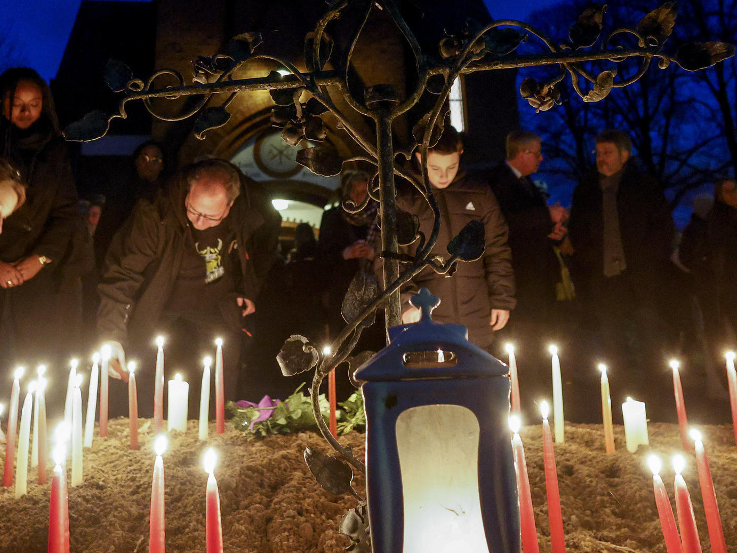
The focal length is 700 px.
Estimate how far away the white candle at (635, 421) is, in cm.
311.5
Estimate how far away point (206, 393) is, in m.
3.256
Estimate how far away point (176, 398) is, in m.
3.328
